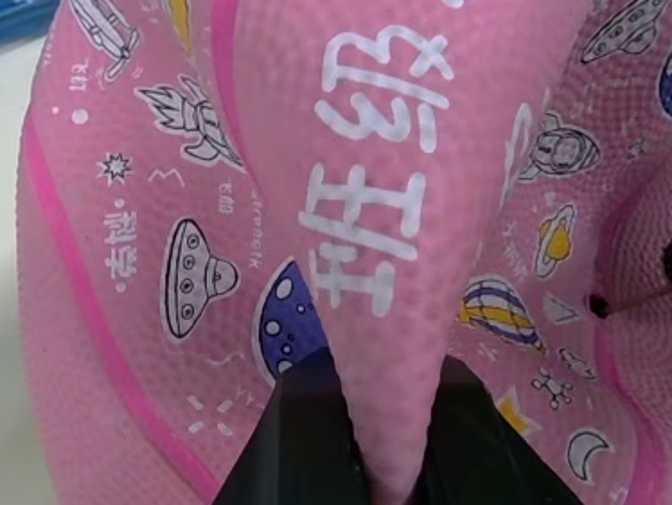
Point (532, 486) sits 2.4 in from the camera.
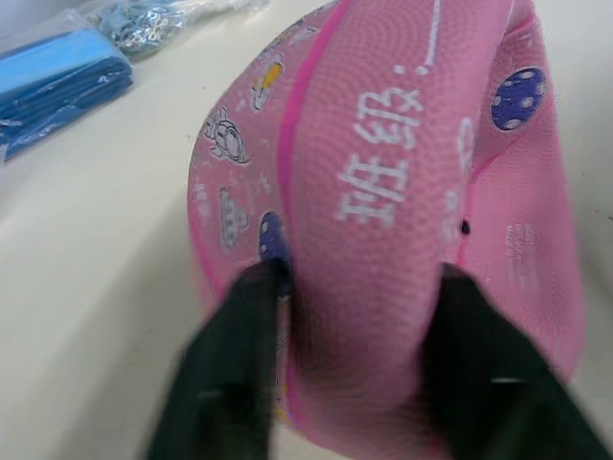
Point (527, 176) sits 6.5 in from the camera.
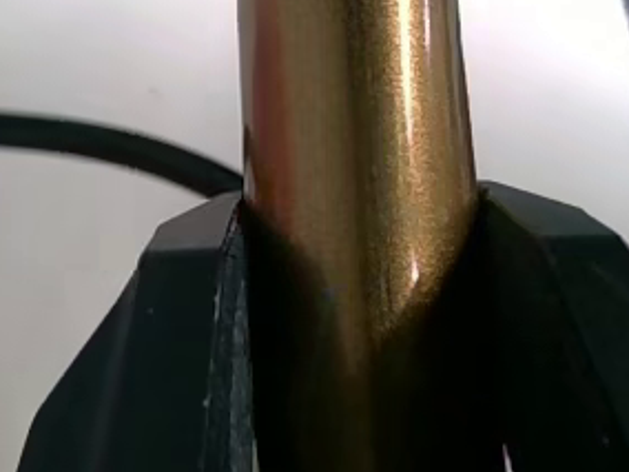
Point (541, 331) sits 2.9 in from the camera.
